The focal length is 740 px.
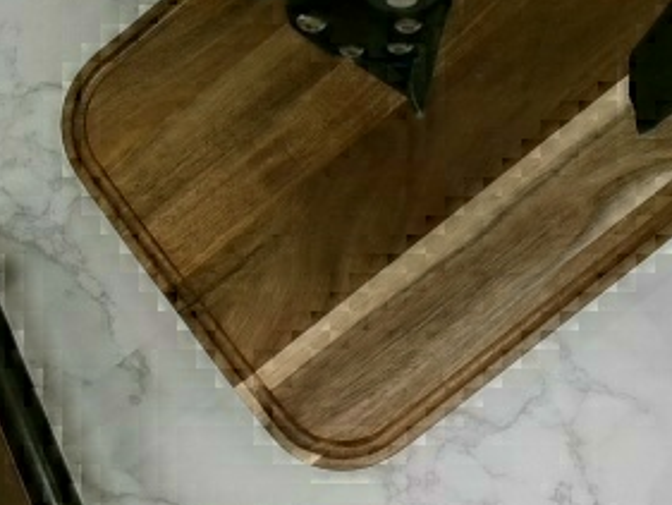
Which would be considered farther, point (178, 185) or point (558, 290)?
point (178, 185)

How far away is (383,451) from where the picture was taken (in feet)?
1.403

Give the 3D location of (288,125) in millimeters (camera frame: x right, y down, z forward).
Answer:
(-29, -78, 458)

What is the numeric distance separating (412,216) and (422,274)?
0.035 meters

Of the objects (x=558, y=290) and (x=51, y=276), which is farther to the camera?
(x=51, y=276)

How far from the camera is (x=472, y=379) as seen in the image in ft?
1.395

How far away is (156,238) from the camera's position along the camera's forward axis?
47.1 cm

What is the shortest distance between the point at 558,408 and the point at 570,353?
0.033 m

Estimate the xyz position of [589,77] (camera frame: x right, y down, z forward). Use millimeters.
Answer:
(150, -103, 426)

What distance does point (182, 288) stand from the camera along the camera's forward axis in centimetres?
46.3

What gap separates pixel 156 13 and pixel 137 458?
28.4cm

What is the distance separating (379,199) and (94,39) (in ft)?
0.756

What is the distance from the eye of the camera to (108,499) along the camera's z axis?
0.466 meters

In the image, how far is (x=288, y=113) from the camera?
45.9 centimetres

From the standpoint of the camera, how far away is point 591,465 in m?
0.419

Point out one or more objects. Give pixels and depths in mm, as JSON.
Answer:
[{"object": "handle", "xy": [5, 367], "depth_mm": 400}, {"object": "wooden cutting board", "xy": [398, 254], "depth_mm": 434}]

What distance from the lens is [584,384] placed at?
1.390ft
